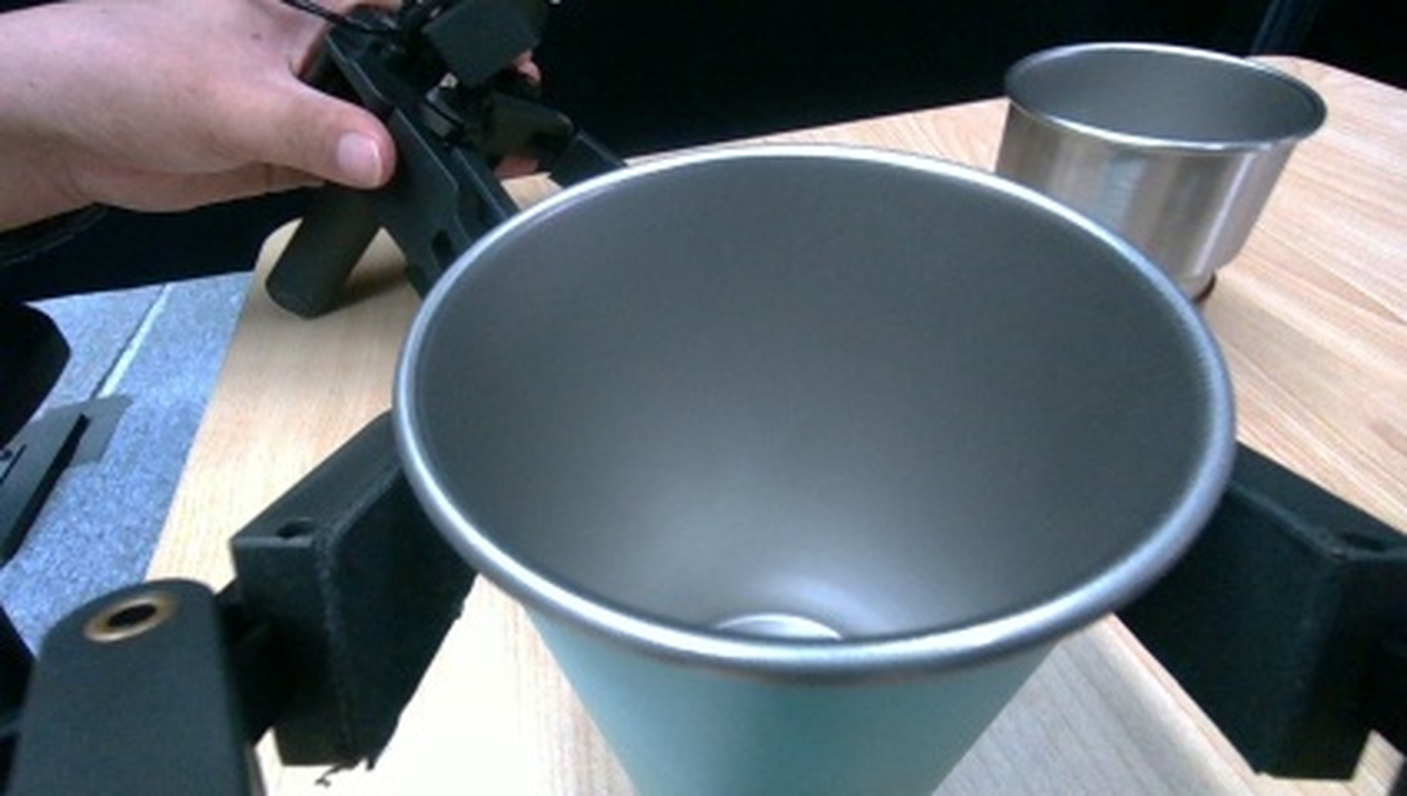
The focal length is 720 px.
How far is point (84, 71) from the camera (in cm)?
19.7
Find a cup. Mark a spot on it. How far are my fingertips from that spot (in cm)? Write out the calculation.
Where the fingertips would meet: at (759, 453), depth ~ 11.2 cm
Cup: at (1166, 107), depth ~ 21.7 cm
Forward = object depth - fingertip depth = 21.7 - 11.2 = 10.5 cm
Right of the fingertips ~ 13.2 cm
Down from the fingertips ~ -9.7 cm
Straight-line distance = sqrt(forward**2 + right**2 + down**2) = sqrt(10.5**2 + 13.2**2 + (-9.7)**2) = 19.5 cm
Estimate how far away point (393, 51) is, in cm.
20.9
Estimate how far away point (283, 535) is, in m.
0.063
